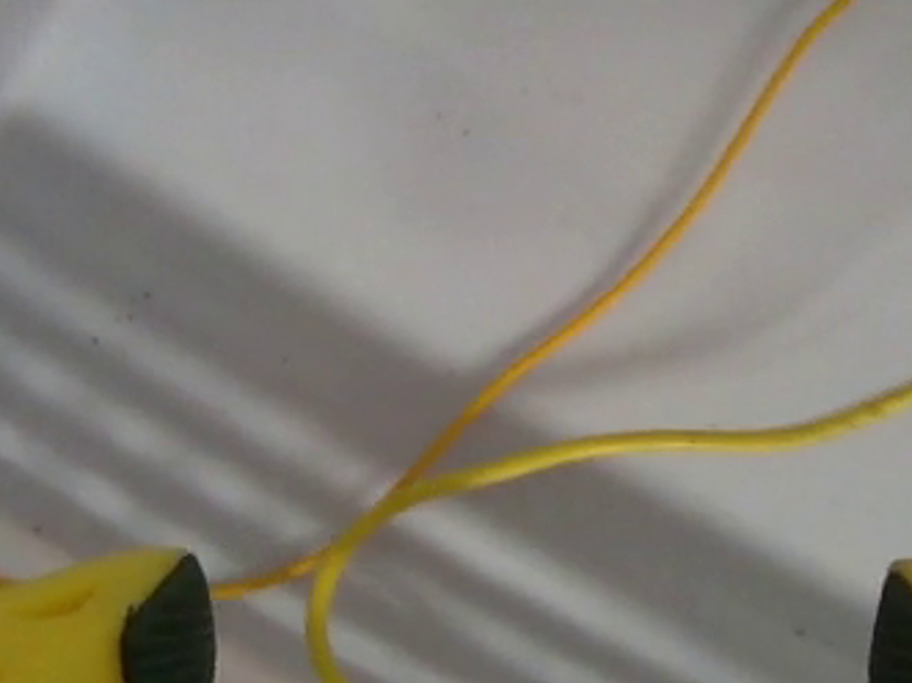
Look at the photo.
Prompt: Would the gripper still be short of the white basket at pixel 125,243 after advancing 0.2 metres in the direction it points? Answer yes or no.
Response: no

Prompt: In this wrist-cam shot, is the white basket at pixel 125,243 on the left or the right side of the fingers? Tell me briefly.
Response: That's left.

